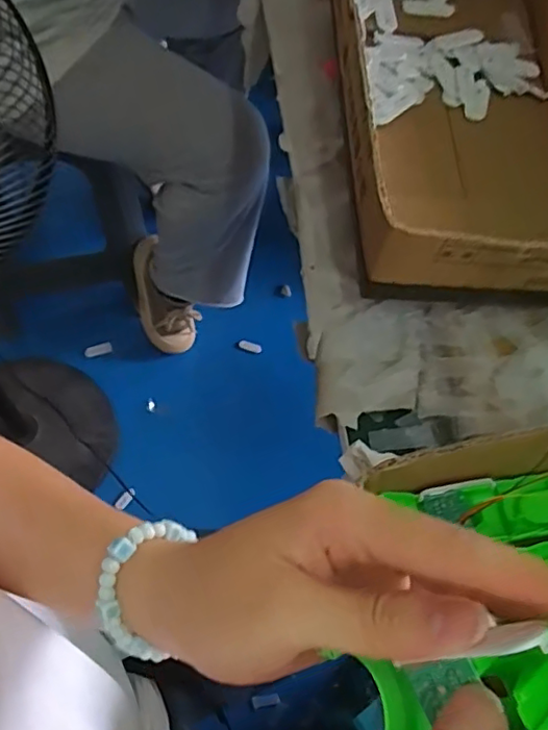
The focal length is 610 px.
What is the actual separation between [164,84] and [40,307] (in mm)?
563

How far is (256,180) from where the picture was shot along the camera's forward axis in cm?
98.2

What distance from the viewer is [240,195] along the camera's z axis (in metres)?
0.992

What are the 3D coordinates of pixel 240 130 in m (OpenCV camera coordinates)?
(-0.052, -0.306, 0.920)

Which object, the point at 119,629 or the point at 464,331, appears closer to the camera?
the point at 119,629

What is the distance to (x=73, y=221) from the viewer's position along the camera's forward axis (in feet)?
4.491

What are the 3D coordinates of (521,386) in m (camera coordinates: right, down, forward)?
(0.185, 0.023, 0.484)

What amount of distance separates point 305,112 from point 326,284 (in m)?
0.198

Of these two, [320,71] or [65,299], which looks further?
[65,299]

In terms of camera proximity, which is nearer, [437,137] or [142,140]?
[437,137]

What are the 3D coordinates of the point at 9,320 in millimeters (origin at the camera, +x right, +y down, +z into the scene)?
(-545, -82, 1256)

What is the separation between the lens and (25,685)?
0.254 m

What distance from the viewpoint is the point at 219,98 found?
0.894 metres

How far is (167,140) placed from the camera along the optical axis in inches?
36.18

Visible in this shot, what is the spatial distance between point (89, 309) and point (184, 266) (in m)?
0.304

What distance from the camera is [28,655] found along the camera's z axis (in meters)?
0.266

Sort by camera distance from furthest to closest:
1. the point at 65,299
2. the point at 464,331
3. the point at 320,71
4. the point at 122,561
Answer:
the point at 65,299
the point at 320,71
the point at 464,331
the point at 122,561

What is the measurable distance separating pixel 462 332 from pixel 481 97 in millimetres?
267

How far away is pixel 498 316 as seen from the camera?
0.533m

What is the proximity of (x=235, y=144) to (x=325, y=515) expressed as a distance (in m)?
0.822

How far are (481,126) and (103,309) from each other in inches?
35.59

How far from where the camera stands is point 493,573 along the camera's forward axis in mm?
161

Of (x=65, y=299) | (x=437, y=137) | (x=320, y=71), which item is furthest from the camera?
(x=65, y=299)
